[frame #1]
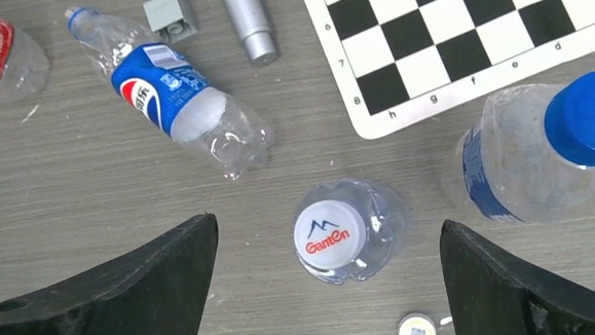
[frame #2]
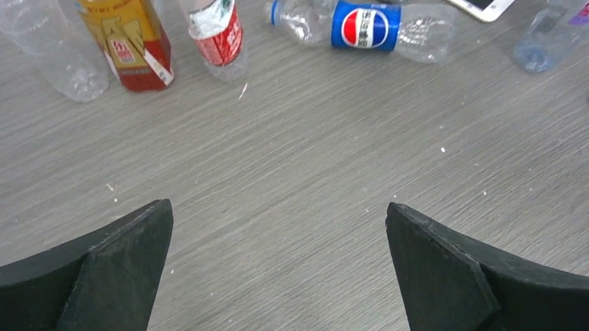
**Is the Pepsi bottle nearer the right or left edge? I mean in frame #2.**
right

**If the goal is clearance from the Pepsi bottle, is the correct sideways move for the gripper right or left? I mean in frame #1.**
right

